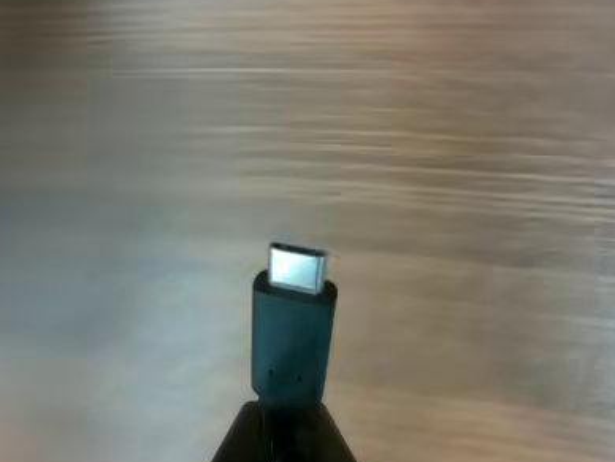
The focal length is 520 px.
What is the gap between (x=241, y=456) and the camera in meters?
0.070

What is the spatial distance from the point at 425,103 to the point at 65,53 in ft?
0.297

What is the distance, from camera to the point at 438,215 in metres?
0.130

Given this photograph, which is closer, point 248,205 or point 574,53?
point 574,53

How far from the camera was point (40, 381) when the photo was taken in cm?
17.6

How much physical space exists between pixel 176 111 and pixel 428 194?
67 mm

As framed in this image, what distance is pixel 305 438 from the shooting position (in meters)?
0.076

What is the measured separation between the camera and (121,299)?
0.156 meters

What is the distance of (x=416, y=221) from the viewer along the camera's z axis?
0.132m

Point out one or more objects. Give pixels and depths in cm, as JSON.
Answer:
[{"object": "charger", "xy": [294, 331], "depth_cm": 8.1}]

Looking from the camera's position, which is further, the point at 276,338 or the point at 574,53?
the point at 574,53

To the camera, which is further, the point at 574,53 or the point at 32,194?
the point at 32,194

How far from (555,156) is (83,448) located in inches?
7.23

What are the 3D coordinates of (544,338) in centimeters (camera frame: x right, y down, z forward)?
(6.3, 2.9, 13.9)

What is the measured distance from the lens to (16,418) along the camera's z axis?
18.6 cm

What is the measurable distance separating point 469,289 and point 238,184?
0.219 ft

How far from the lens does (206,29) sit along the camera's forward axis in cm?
12.1

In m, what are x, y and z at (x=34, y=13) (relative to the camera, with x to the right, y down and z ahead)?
(-0.068, -0.054, 0.125)
